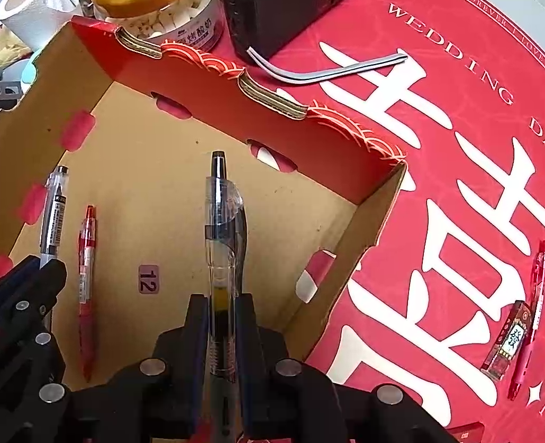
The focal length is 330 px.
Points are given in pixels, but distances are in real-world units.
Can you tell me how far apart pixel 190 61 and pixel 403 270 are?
7.97 inches

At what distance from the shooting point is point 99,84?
243 mm

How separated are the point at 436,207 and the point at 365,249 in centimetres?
12.5

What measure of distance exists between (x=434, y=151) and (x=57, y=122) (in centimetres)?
31.6

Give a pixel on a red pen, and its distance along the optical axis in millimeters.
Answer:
[85, 276], 221 millimeters

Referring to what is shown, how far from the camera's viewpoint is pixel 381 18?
268 millimetres

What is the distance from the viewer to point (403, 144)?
246 millimetres

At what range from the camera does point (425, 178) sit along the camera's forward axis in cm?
24.1

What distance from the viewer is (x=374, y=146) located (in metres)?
0.151

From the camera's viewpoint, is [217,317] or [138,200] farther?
[138,200]

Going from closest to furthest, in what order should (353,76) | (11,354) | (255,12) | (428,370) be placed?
1. (11,354)
2. (255,12)
3. (428,370)
4. (353,76)

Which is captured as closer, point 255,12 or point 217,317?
point 217,317

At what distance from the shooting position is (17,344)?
0.096 m

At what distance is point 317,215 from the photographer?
235mm

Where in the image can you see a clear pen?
(223, 240)

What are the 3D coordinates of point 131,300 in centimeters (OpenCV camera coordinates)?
(-10.5, 6.1, 22.6)

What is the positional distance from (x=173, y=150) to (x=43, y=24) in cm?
17.6

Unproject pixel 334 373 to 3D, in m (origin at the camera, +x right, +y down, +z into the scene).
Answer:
(0.048, 0.111, 0.219)

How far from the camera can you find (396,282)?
0.750 feet
